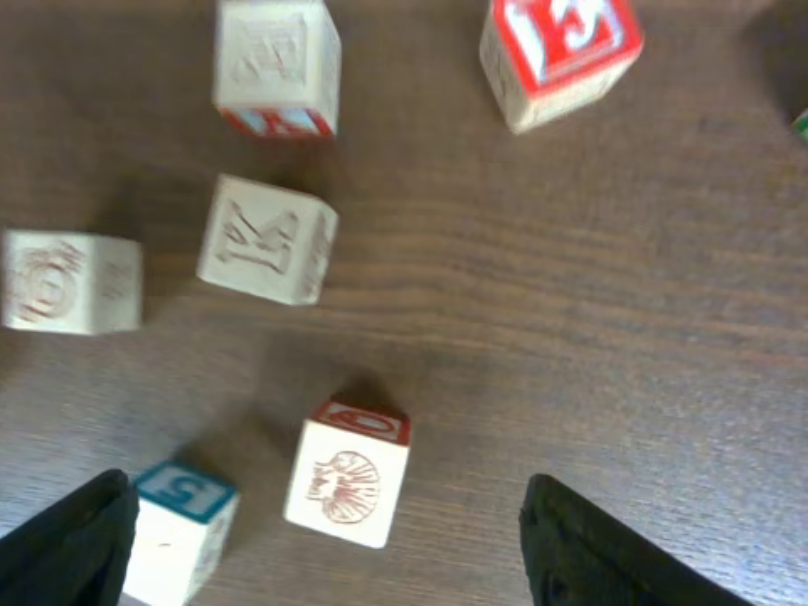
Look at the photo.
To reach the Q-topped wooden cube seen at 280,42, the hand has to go left.
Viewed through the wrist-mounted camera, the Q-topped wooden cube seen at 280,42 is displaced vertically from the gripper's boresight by 7.4 centimeters up.
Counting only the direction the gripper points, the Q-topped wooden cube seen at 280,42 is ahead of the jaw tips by 10.0 centimeters.
